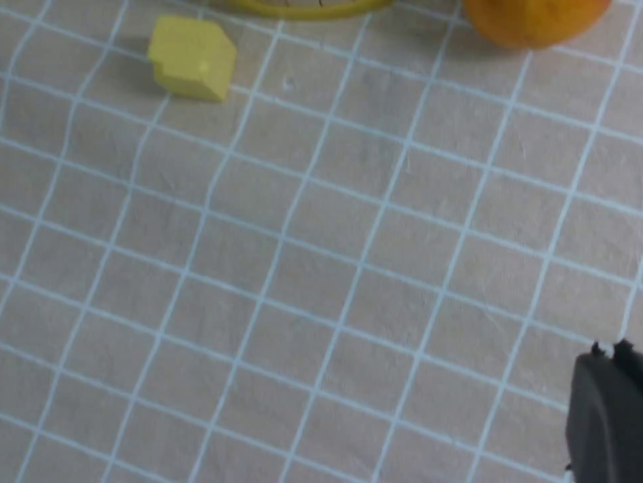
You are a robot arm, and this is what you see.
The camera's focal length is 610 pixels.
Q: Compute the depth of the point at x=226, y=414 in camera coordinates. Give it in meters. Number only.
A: 0.366
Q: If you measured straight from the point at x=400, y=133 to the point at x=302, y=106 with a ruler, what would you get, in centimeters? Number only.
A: 6.3
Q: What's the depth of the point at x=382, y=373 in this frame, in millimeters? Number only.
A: 352
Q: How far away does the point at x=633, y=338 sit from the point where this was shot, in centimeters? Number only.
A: 32.7
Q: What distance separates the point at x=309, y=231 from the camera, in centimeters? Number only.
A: 36.9
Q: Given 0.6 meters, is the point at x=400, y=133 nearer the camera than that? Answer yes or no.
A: yes
